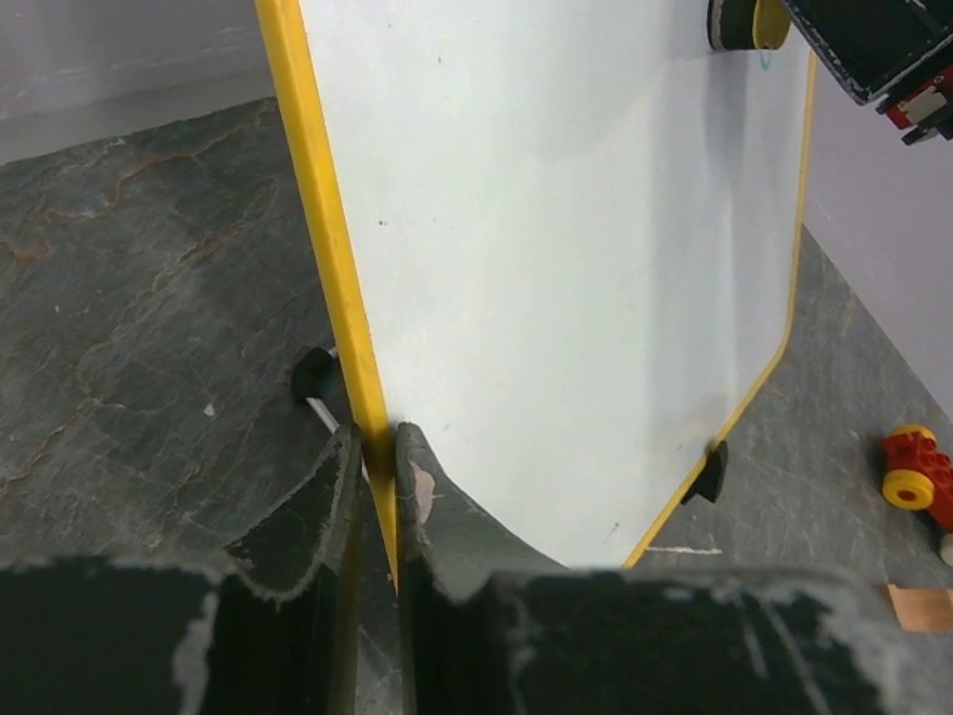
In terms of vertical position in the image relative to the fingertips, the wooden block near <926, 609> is further down.
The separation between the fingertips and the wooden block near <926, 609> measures 43.7cm.
